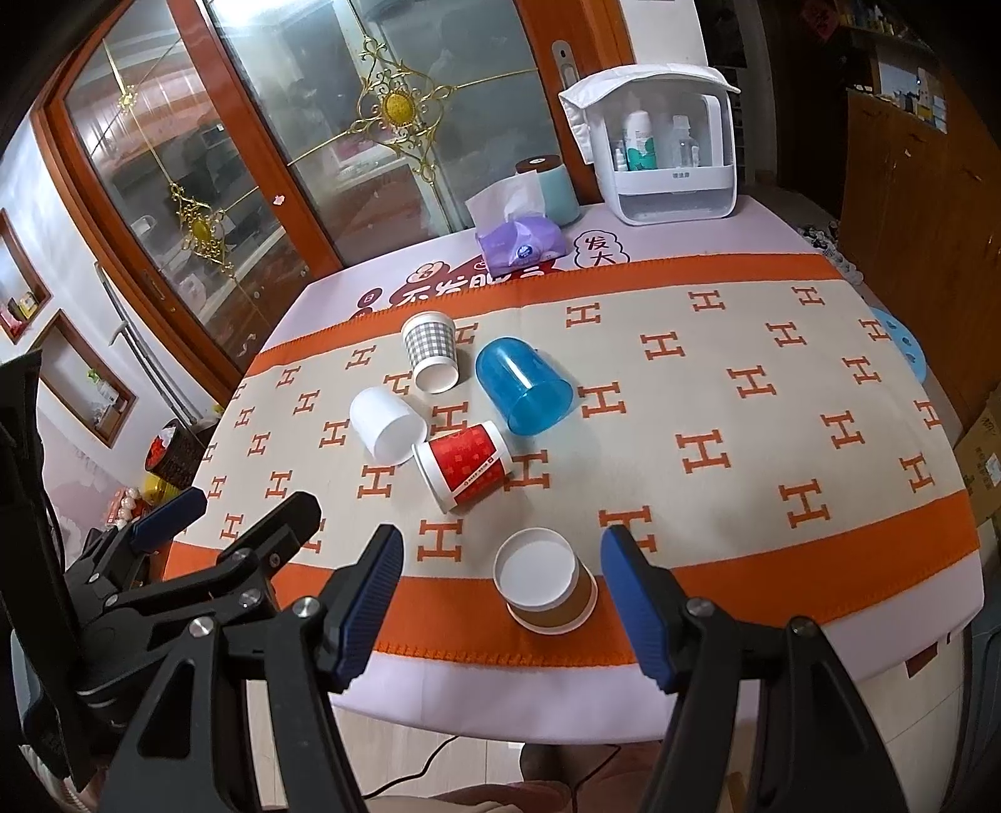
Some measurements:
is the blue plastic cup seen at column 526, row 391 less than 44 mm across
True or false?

False

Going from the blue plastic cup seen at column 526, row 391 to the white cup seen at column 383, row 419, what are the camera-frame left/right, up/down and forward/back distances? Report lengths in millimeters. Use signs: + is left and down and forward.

[+146, +24, +39]

